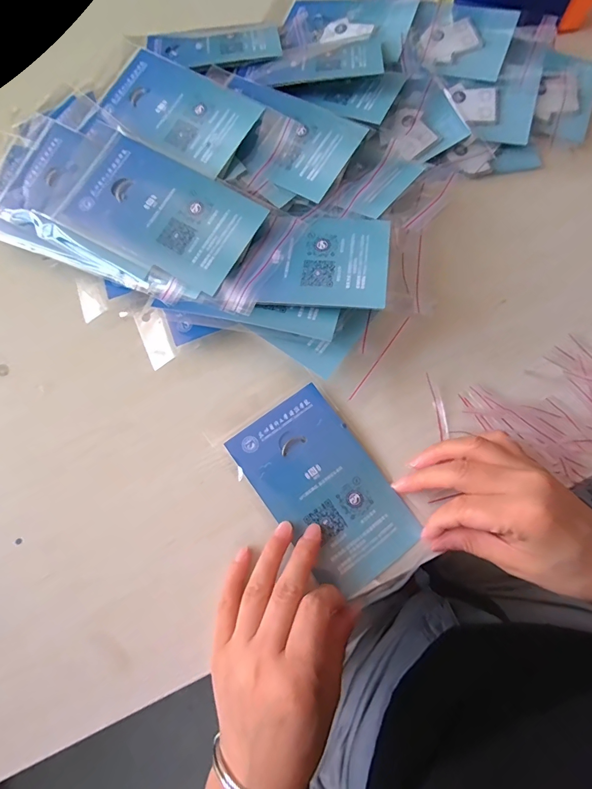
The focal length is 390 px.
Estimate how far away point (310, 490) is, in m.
0.275
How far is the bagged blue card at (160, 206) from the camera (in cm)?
29.7
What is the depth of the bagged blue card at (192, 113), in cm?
32.7
